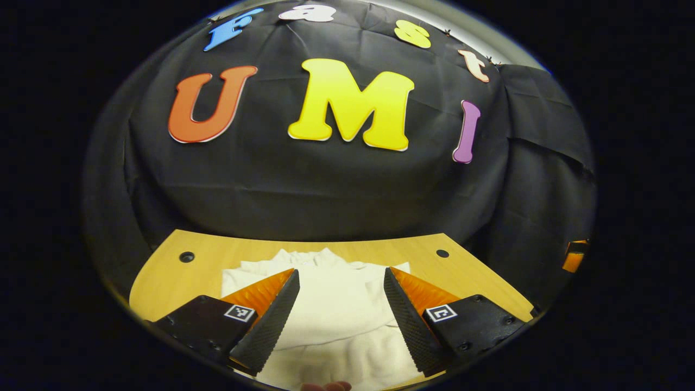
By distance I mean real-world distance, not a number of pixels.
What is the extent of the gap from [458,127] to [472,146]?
0.364 feet

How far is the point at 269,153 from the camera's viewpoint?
40.0cm

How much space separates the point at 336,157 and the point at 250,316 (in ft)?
1.417

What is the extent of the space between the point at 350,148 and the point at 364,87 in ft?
0.674

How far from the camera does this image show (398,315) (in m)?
0.087

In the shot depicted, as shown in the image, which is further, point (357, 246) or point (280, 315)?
point (357, 246)

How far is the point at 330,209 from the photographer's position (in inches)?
19.72

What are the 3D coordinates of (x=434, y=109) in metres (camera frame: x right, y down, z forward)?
(0.283, -0.327, 0.441)

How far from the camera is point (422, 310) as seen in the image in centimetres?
7.0

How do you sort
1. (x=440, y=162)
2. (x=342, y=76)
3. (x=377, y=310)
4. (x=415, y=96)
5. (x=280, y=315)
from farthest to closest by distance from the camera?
(x=440, y=162), (x=415, y=96), (x=342, y=76), (x=377, y=310), (x=280, y=315)

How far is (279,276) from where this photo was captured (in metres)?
0.122

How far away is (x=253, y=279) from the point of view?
11.99 inches

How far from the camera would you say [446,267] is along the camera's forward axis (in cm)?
43.3

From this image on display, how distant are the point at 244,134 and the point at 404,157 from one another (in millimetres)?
462

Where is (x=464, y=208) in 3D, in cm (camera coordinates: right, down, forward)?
(52.2, 5.3, 64.5)

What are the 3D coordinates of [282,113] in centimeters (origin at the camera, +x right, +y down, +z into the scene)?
(-16.5, -24.5, 36.9)

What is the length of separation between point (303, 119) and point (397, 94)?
11.14 inches

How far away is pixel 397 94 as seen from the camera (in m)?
0.407

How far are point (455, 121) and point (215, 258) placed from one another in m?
0.858

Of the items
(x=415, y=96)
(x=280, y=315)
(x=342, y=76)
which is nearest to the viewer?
(x=280, y=315)

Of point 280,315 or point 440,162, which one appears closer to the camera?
point 280,315

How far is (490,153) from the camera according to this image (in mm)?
544
